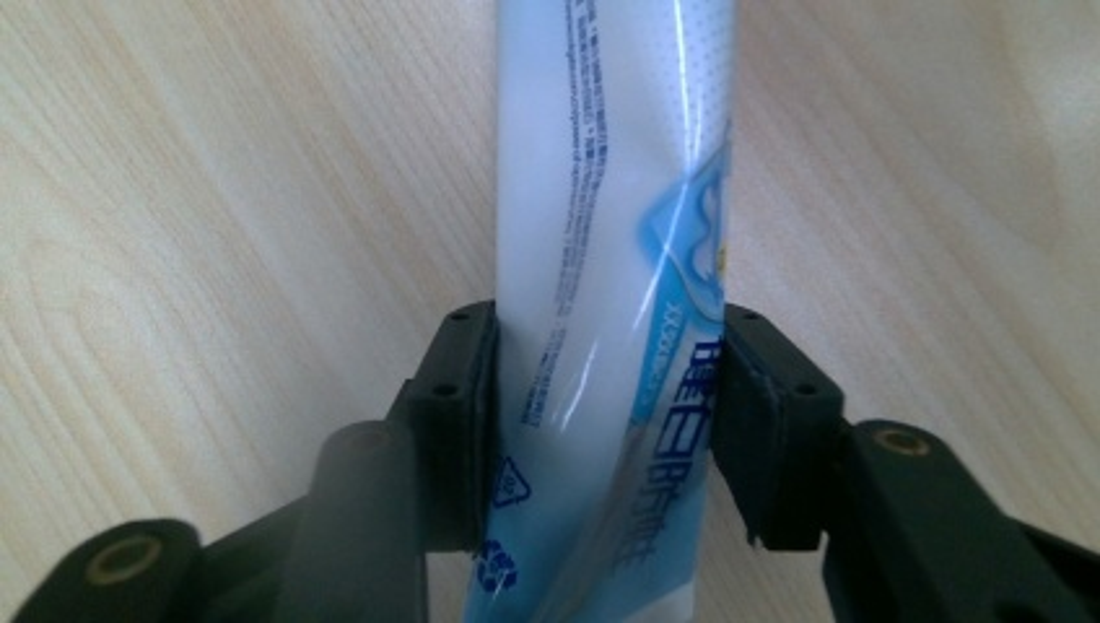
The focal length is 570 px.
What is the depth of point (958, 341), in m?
0.11
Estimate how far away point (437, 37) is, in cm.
10.8
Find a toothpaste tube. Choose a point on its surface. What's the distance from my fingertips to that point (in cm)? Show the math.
Where the fingertips would meet: pixel (593, 343), depth ≈ 11.2 cm
Toothpaste tube: pixel (616, 66), depth ≈ 7.4 cm
Ahead = object depth − fingertip depth = 7.4 − 11.2 = -3.8 cm
Right of the fingertips ≈ 0.0 cm
Down from the fingertips ≈ -3.9 cm
Total distance = √(ahead² + right² + down²) = √((-3.8)² + 0.0² + (-3.9)²) = 5.4 cm
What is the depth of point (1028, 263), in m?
0.11
